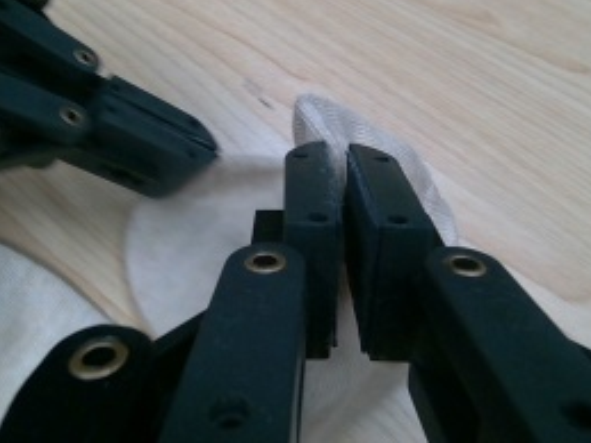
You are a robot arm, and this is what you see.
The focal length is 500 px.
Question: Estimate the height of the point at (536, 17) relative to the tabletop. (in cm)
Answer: about 0.0cm

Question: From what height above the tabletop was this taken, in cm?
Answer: about 14.9cm

